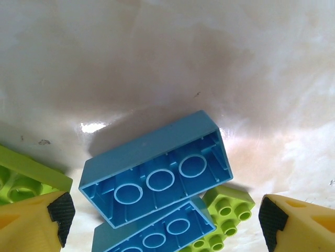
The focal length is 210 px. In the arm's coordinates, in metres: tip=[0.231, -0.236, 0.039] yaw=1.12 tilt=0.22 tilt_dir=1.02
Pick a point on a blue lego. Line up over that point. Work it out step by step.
Blue lego: at (157, 168)
Going straight down, the gripper lands at: (163, 193)
Error right in the picture ≈ -0.003 m
Error up in the picture ≈ 0.015 m
Picture right, in the arm's axes = (cos(yaw), sin(yaw)) = (cos(1.12), sin(1.12)) = (0.436, 0.900)
Picture up, in the arm's axes = (-sin(yaw), cos(yaw)) = (-0.900, 0.436)
Move = error right × picture right + error up × picture up = -0.003 × (0.436, 0.900) + 0.015 × (-0.900, 0.436) = (-0.015, 0.004) m
Target = tip + move = (0.231, -0.236) + (-0.015, 0.004) = (0.216, -0.232) m
Distance to move = √((-0.015)² + 0.004²) = 0.016 m
Lined up before the move (within 0.02 m)? 0.016 < 0.02, so yes
